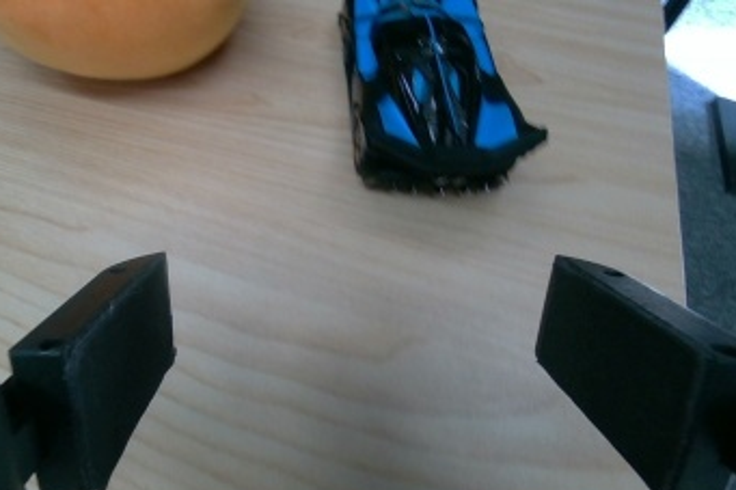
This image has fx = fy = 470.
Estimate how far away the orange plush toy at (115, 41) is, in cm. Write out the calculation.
Physical span ≈ 9.3 cm
Edge pixels: (1, 41), (225, 41)
Span in the image = 225 - 1 = 224 px
Distance from the camera = focal length · physical span / span in the image = 470 · 9.3 / 224 = 19.5 cm
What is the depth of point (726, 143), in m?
1.046
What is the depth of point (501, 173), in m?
0.178
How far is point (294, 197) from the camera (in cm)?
19.6
